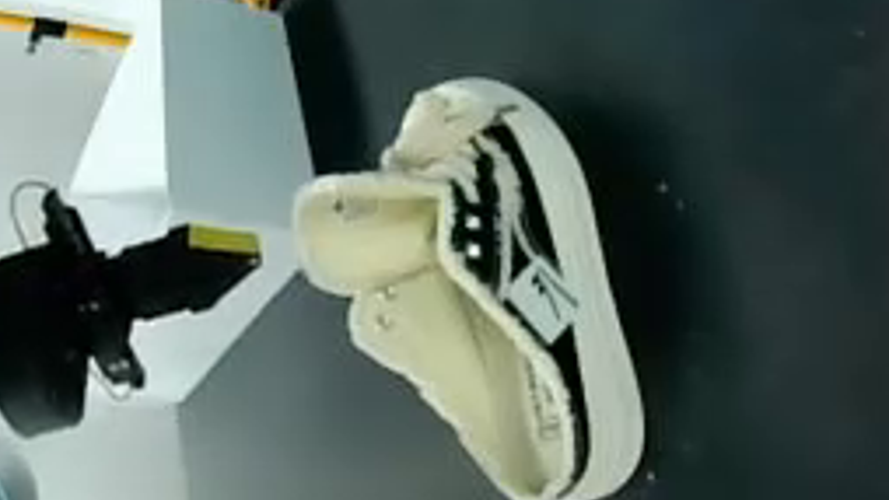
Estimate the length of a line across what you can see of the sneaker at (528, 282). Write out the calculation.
True span ≈ 12.5 cm
Opposite edges: (411, 380), (594, 228)
Span in the image = sqrt((594 - 411)^2 + (380 - 228)^2) = 238 px
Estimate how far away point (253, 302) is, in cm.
69.4
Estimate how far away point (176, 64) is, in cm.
60.5
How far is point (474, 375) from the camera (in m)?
0.38
